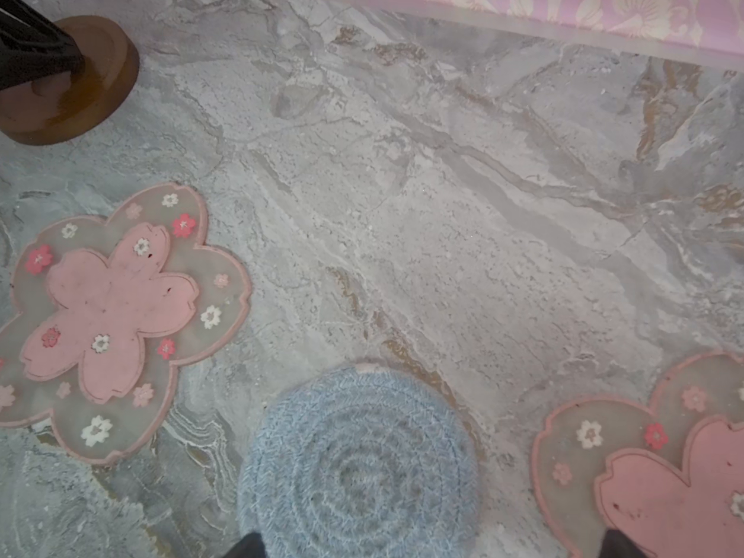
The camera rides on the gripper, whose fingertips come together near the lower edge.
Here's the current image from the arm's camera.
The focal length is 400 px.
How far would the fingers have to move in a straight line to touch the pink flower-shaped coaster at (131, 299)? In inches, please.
8.8in
